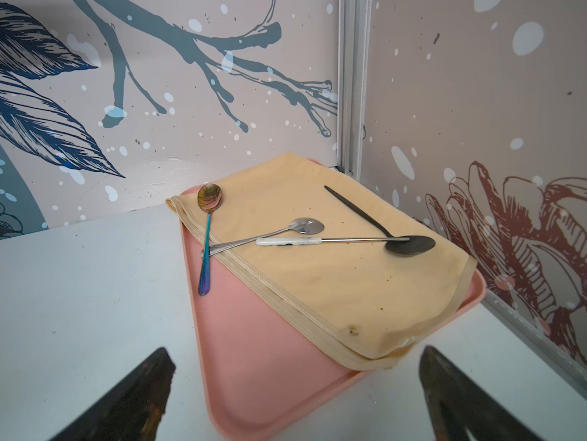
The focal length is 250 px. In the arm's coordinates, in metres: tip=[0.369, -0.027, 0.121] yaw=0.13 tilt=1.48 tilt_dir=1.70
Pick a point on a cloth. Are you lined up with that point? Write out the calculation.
Cloth: at (338, 289)
Going straight down, the gripper lands: below the picture
Gap right in the picture ~ 0.043 m
Gap up in the picture ~ 0.128 m
Picture right, in the arm's axes = (cos(yaw), sin(yaw)) = (cos(0.13), sin(0.13)) = (0.992, 0.130)
Picture up, in the arm's axes = (-sin(yaw), cos(yaw)) = (-0.130, 0.992)
Move = gap right * picture right + gap up * picture up = 0.043 * (0.992, 0.130) + 0.128 * (-0.130, 0.992) = (0.026, 0.133) m
Target = tip + move = (0.369, -0.027) + (0.026, 0.133) = (0.395, 0.106) m
Length of the move = sqrt(0.026**2 + 0.133**2) = 0.136 m
Lined up (within 0.02 m)? 0.136 >= 0.02, so no
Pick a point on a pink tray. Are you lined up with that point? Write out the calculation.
Pink tray: at (242, 344)
Going straight down, the gripper lands: below the picture
Gap right in the picture ~ -0.050 m
Gap up in the picture ~ 0.076 m
Picture right, in the arm's axes = (cos(yaw), sin(yaw)) = (cos(0.13), sin(0.13)) = (0.992, 0.130)
Picture up, in the arm's axes = (-sin(yaw), cos(yaw)) = (-0.130, 0.992)
Move = gap right * picture right + gap up * picture up = -0.050 * (0.992, 0.130) + 0.076 * (-0.130, 0.992) = (-0.059, 0.069) m
Target = tip + move = (0.369, -0.027) + (-0.059, 0.069) = (0.310, 0.042) m
Length of the move = sqrt((-0.059)**2 + 0.069**2) = 0.091 m
Lined up (within 0.02 m)? 0.091 >= 0.02, so no
